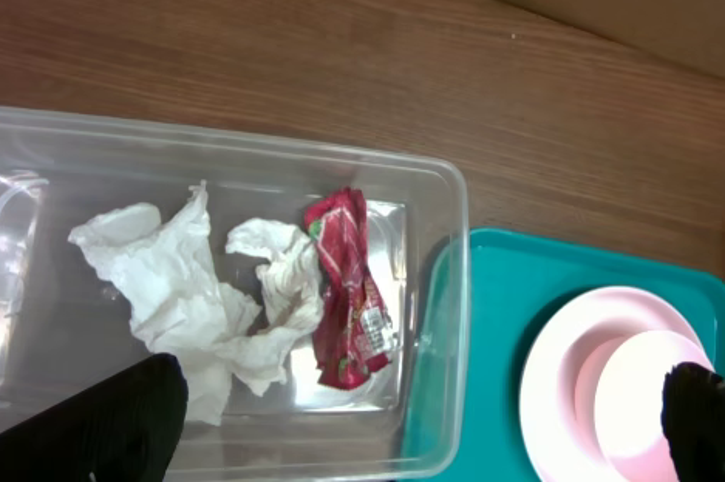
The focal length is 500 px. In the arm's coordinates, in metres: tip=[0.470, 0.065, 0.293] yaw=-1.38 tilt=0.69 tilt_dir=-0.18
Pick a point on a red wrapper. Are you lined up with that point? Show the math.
Red wrapper: pixel (351, 340)
Where the gripper would land if lowered straight down: (317, 318)
Offset right in the image ≈ 0.023 m
Offset up in the image ≈ -0.016 m
Image right, in the arm's axes = (cos(yaw), sin(yaw)) = (cos(-1.38), sin(-1.38)) = (0.190, -0.982)
Image up, in the arm's axes = (-sin(yaw), cos(yaw)) = (0.982, 0.190)
Move = offset right × image right + offset up × image up = 0.023 × (0.190, -0.982) + (-0.016) × (0.982, 0.190) = (-0.011, -0.026) m
Target = tip + move = (0.470, 0.065) + (-0.011, -0.026) = (0.459, 0.039) m
Distance to move = √((-0.011)² + (-0.026)²) = 0.028 m
Lined up (within 0.02 m)? 0.028 ≥ 0.02, so no
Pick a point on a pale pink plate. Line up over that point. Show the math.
Pale pink plate: pixel (612, 312)
Where the gripper would land if lowered straight down: (317, 318)
Offset right in the image ≈ 0.249 m
Offset up in the image ≈ 0.002 m
Image right, in the arm's axes = (cos(yaw), sin(yaw)) = (cos(-1.38), sin(-1.38)) = (0.190, -0.982)
Image up, in the arm's axes = (-sin(yaw), cos(yaw)) = (0.982, 0.190)
Move = offset right × image right + offset up × image up = 0.249 × (0.190, -0.982) + 0.002 × (0.982, 0.190) = (0.049, -0.244) m
Target = tip + move = (0.470, 0.065) + (0.049, -0.244) = (0.519, -0.179) m
Distance to move = √(0.049² + (-0.244)²) = 0.249 m
Lined up to begin with (within 0.02 m)? 0.249 ≥ 0.02, so no
